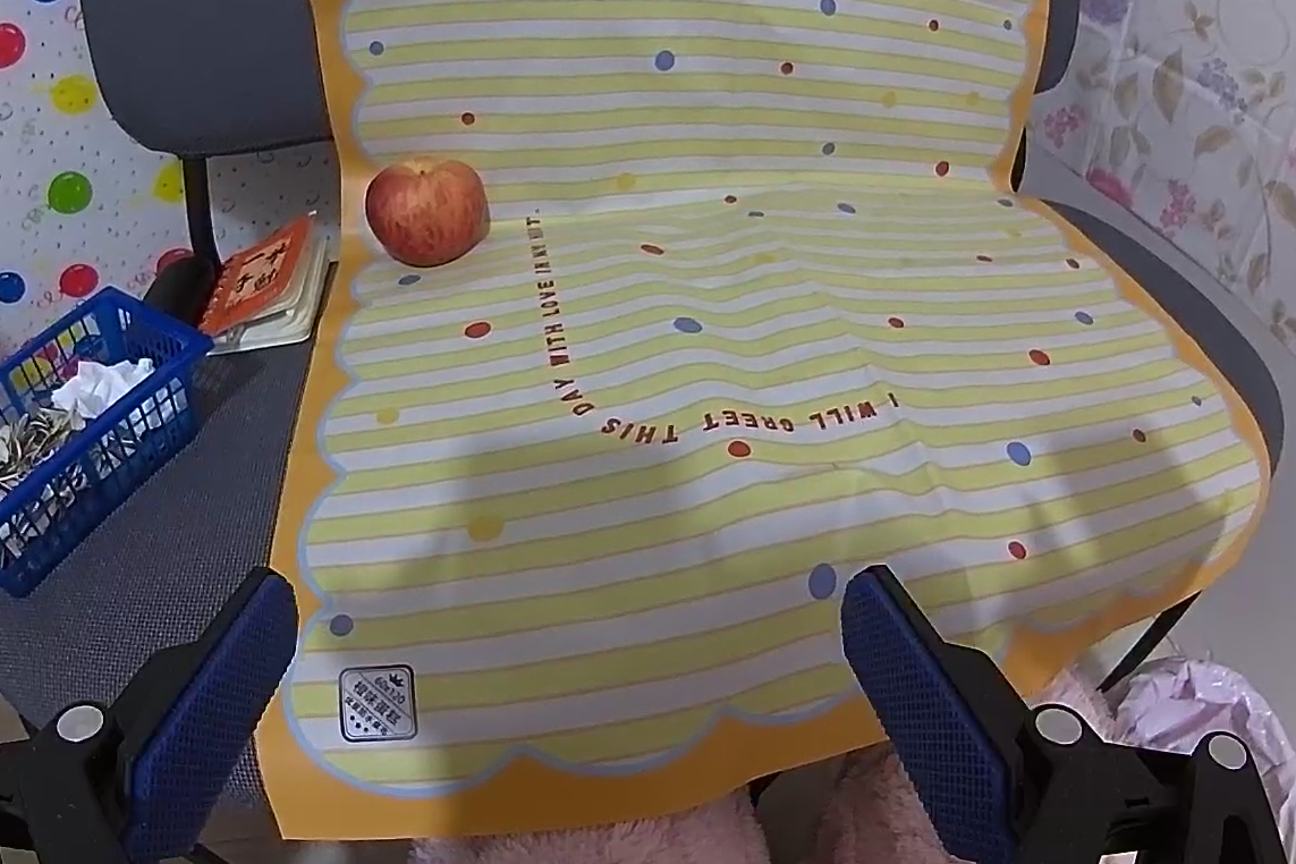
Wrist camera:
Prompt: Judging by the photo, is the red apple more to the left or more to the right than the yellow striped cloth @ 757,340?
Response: left

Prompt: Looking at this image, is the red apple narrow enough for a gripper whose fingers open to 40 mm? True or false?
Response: False

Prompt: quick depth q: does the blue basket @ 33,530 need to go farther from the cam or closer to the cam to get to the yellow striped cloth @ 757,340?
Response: farther

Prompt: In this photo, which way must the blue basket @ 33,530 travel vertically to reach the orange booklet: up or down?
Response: up

